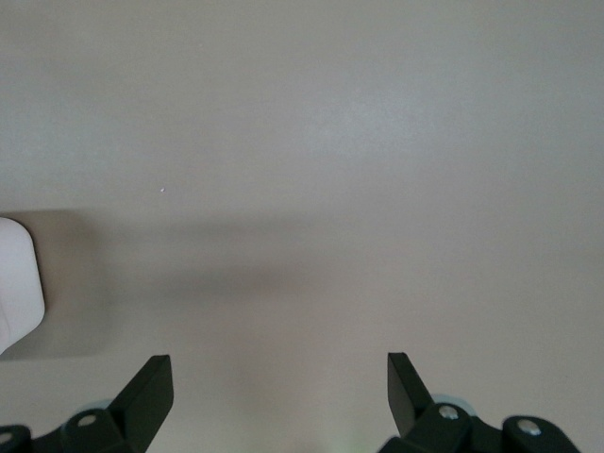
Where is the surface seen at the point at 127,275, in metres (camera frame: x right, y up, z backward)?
(-0.291, -0.078, -0.598)

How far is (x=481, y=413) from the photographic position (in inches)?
24.62

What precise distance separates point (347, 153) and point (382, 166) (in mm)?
57

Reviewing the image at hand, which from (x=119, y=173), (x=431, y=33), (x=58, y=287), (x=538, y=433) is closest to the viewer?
(x=538, y=433)

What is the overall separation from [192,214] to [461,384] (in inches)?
20.89

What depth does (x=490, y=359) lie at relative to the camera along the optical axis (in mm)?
606

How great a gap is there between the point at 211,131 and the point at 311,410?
495 millimetres

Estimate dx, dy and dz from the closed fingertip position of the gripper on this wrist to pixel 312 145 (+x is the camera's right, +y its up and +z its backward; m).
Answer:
(0.024, 0.184, -0.389)

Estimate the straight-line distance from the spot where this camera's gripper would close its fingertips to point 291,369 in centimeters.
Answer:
49.2

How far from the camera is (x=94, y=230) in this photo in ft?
1.924

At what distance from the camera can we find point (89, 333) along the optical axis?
24.36 inches

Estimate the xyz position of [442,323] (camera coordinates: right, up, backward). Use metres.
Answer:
(0.226, -0.156, -0.598)

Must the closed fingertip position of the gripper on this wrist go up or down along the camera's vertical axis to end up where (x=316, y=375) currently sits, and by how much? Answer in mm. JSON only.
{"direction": "down", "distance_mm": 191}

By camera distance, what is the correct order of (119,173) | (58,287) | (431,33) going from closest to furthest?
(431,33) → (119,173) → (58,287)

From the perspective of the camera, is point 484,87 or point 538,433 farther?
point 484,87

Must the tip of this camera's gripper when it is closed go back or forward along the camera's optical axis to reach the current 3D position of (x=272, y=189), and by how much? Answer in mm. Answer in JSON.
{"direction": "forward", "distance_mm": 402}

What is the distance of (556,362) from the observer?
1.982 ft

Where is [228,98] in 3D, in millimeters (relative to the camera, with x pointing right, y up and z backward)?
(-113, 193, -543)

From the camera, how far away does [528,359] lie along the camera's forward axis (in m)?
0.604

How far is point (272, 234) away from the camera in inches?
22.80

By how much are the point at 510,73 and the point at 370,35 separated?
0.210 meters

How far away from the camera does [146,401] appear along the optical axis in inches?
4.98

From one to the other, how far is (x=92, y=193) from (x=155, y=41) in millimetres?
253

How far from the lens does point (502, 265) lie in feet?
1.894

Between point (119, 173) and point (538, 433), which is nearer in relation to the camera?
point (538, 433)

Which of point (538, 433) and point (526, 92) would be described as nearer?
point (538, 433)

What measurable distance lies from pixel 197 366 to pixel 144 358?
0.303 feet
